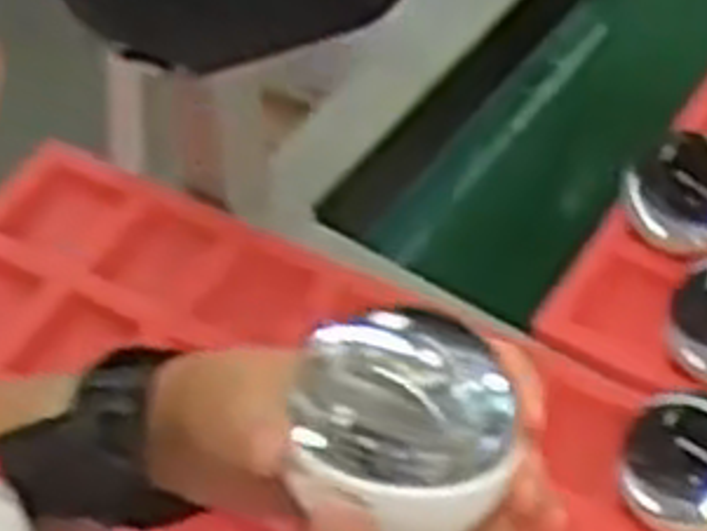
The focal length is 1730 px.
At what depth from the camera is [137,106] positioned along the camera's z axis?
1054 mm

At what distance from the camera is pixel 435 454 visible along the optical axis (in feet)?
1.717

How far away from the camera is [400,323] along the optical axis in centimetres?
53.2

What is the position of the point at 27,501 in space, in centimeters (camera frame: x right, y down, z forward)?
(-10.6, 7.7, 59.0)

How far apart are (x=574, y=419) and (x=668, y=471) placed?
0.205 feet

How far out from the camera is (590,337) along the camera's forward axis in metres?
1.026

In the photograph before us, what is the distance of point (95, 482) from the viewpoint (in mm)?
614

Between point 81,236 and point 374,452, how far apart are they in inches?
20.46

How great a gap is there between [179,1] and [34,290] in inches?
31.43

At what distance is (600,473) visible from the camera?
0.923 metres

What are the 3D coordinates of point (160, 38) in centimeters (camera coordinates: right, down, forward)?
(-2.5, -3.0, 23.2)

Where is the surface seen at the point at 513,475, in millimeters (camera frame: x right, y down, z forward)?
(52, 68, 561)

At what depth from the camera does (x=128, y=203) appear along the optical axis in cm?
101.6

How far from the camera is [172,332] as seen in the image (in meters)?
1.033

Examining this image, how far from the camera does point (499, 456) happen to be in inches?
21.29
